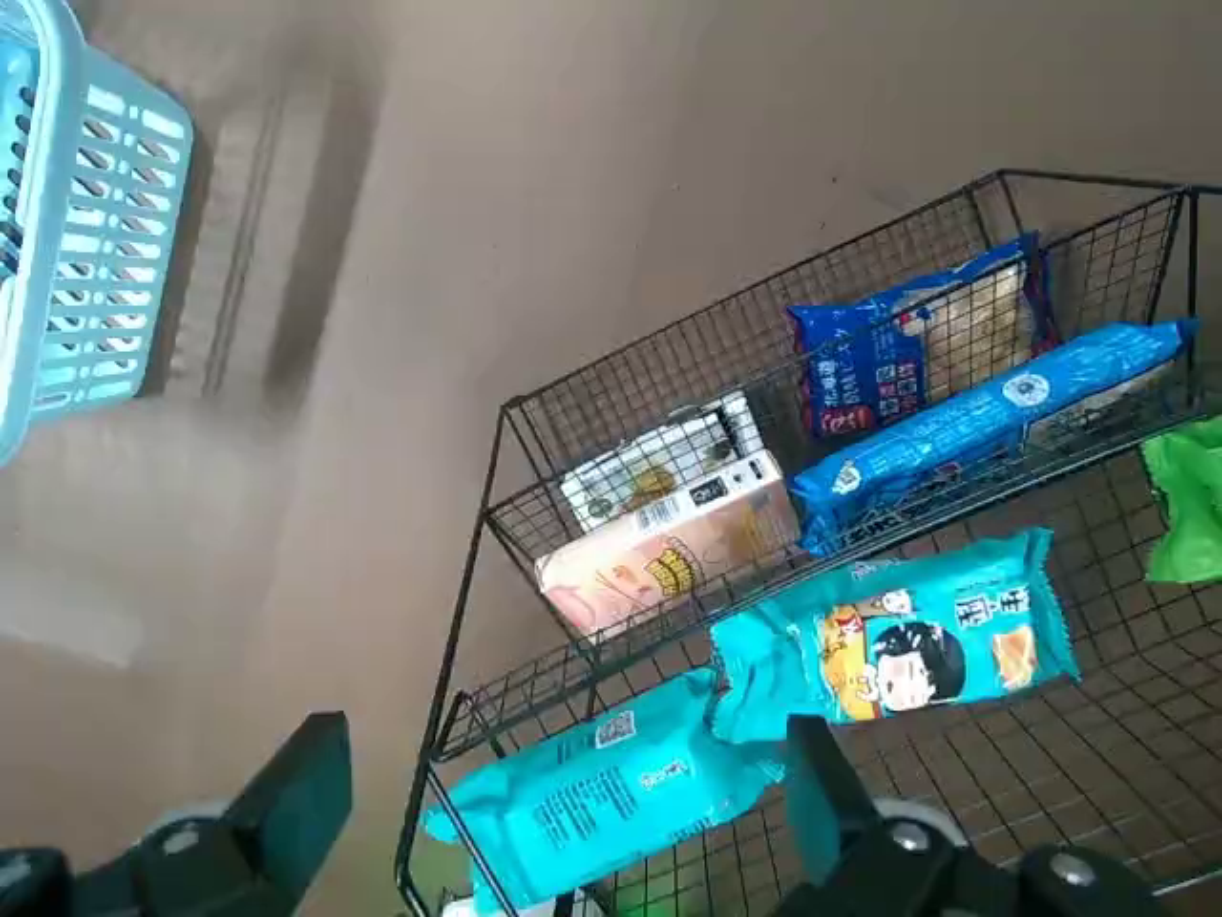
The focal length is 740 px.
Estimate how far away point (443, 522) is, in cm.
64.5
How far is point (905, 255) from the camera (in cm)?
58.2
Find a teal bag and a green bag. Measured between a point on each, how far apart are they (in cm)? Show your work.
Teal bag: pixel (592, 784), depth ≈ 25.6 cm
Green bag: pixel (1186, 499), depth ≈ 23.6 cm
Difference across the image ≈ 21.6 cm
Depth difference = 25.6 − 23.6 = 2.0 cm
Total distance = √(difference across the image² + depth difference²) = √(21.6² + 2.0²) = 21.7 cm
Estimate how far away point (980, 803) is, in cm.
66.0
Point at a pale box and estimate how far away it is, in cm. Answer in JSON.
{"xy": [669, 528], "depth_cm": 42.5}
